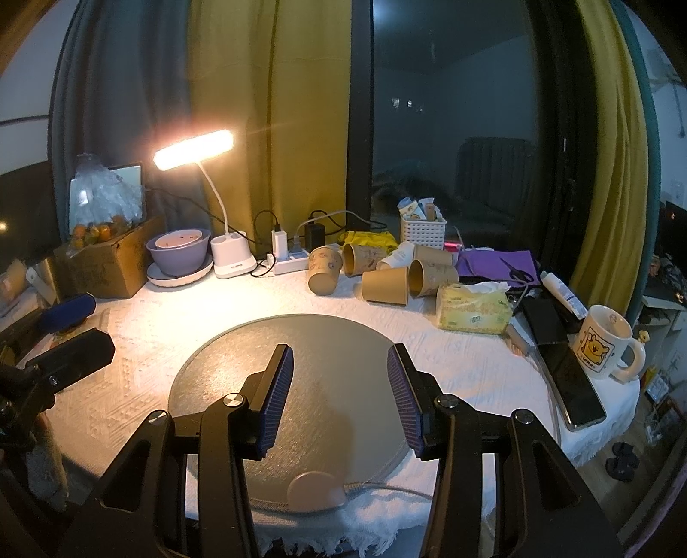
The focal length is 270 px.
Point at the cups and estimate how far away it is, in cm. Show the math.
Pixel: (385, 286)
Opposite edges: (360, 286), (408, 286)
Apparent size = 408 − 360 = 48 px
True size ≈ 8.4 cm
Depth = focal length × true size ÷ apparent size = 270 × 8.4 ÷ 48 = 47.2 cm
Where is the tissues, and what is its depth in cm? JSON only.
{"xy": [472, 310], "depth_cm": 36.9}
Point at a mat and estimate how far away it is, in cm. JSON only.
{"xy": [301, 344], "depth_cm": 37.3}
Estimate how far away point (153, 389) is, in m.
0.267
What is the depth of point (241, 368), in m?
0.324
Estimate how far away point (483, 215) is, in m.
0.856
